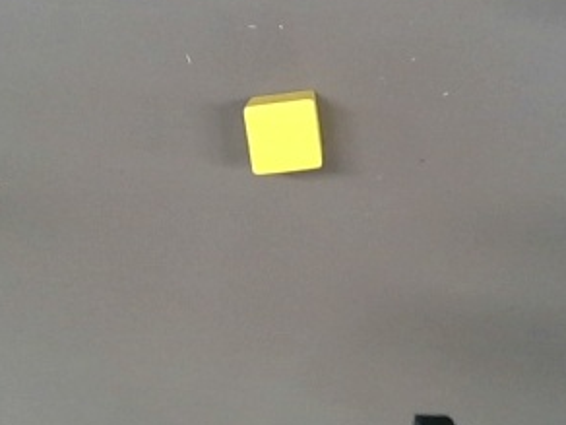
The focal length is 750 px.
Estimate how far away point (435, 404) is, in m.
0.609
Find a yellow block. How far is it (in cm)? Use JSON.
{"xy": [280, 123], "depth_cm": 52.3}
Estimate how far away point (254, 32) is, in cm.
56.1
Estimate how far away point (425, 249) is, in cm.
58.1
